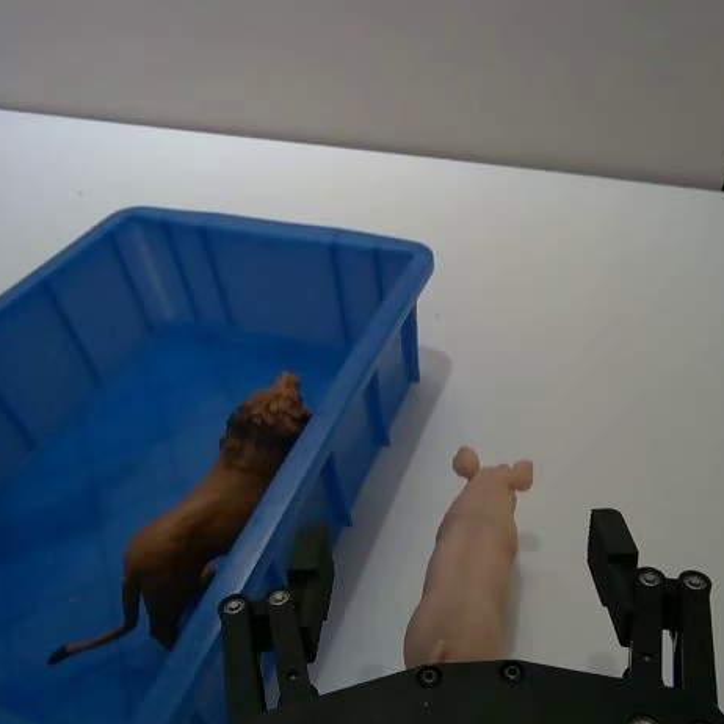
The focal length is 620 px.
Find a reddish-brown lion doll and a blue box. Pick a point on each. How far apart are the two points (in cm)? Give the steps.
Reddish-brown lion doll: pixel (223, 505), depth ≈ 21.3 cm
Blue box: pixel (93, 329), depth ≈ 31.5 cm
Gap across the image ≈ 12.5 cm
Depth gap = 31.5 - 21.3 = 10.2 cm
Distance = √(gap across the image² + depth gap²) = √(12.5² + 10.2²) = 16.1 cm
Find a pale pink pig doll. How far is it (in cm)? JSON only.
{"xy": [475, 541], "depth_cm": 20.4}
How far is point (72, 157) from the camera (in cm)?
55.2
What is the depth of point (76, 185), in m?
0.511
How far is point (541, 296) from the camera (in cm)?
39.0
